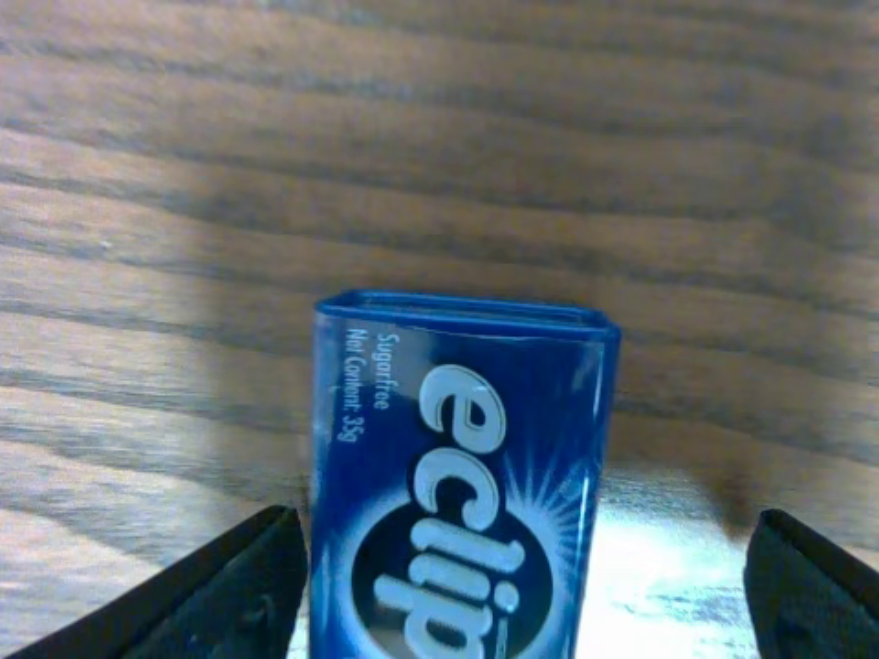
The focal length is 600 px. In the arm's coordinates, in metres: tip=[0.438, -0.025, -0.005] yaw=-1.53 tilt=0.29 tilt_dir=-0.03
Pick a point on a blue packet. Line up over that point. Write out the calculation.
Blue packet: at (466, 383)
Where the gripper would land: (515, 541)
Offset right in the picture ≈ -0.007 m
Offset up in the picture ≈ 0.030 m
Picture right, in the arm's axes = (cos(yaw), sin(yaw)) = (cos(-1.53), sin(-1.53)) = (0.041, -0.999)
Picture up, in the arm's axes = (-sin(yaw), cos(yaw)) = (0.999, 0.041)
Move = offset right × picture right + offset up × picture up = -0.007 × (0.041, -0.999) + 0.030 × (0.999, 0.041) = (0.030, 0.008) m
Goal = tip + move = (0.438, -0.025) + (0.030, 0.008) = (0.468, -0.017) m
Length of the move = √(0.030² + 0.008²) = 0.031 m
Lined up to begin with (within 0.02 m)? 0.031 ≥ 0.02, so no
